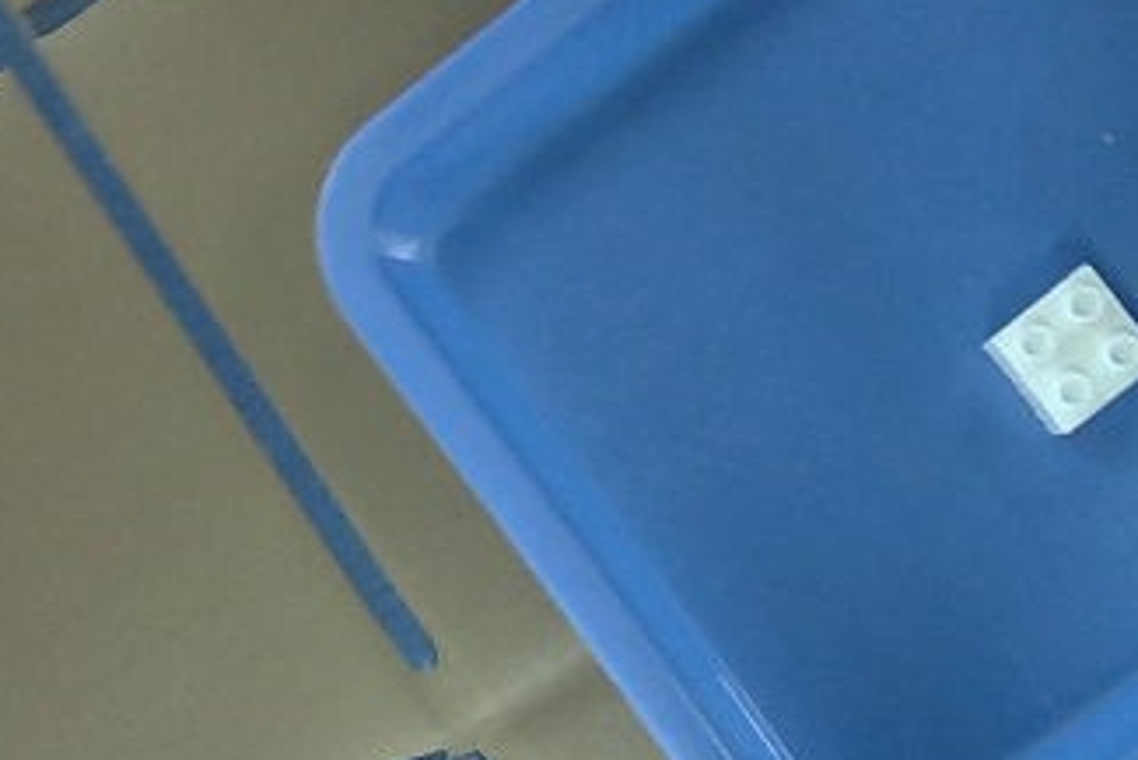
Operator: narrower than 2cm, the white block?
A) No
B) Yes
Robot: A
